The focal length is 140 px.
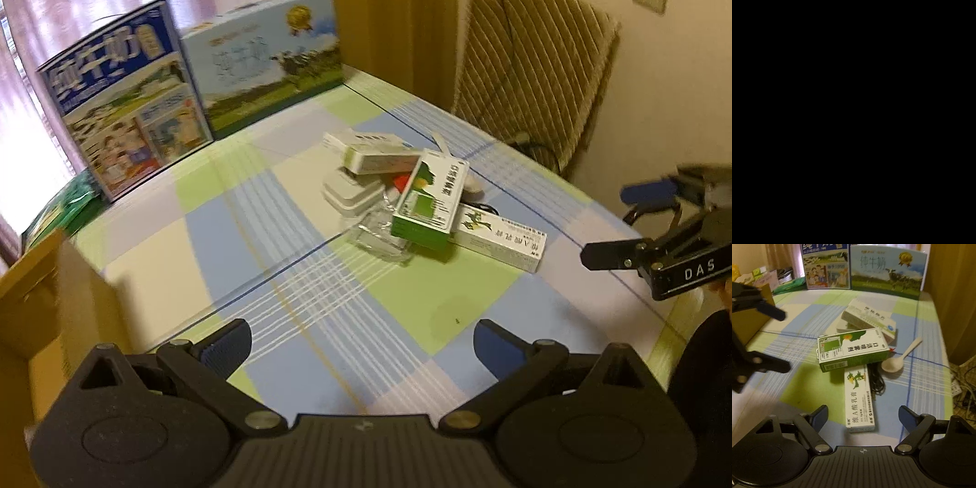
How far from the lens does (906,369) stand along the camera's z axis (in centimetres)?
26.9

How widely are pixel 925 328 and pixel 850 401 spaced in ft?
0.993

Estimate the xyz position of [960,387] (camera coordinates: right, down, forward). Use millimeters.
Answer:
(540, 101, 557)

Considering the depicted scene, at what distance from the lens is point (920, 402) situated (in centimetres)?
22.0

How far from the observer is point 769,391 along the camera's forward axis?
9.80 inches

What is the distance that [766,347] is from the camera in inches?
13.36

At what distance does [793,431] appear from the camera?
78 mm

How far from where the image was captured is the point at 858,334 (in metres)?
0.244

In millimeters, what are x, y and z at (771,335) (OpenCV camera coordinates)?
(-258, -98, 375)

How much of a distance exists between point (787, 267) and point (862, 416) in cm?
186.2

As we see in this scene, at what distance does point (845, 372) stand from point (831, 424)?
8.8 cm

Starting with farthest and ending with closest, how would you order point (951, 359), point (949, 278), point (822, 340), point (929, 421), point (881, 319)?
point (951, 359), point (949, 278), point (881, 319), point (822, 340), point (929, 421)

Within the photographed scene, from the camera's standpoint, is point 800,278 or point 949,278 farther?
point 800,278

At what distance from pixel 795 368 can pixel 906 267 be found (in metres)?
0.479

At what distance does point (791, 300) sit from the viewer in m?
0.526

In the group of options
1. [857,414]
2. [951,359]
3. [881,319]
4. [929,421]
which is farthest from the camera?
[951,359]

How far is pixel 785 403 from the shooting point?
0.233 metres

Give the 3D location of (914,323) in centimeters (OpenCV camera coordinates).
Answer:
(17.2, -12.5, 36.6)

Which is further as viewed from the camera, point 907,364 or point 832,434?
point 907,364

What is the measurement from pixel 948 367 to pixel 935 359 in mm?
37

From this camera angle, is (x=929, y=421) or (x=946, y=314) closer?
(x=929, y=421)

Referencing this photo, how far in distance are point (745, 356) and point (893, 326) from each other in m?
0.303

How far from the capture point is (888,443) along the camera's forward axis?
0.594 ft
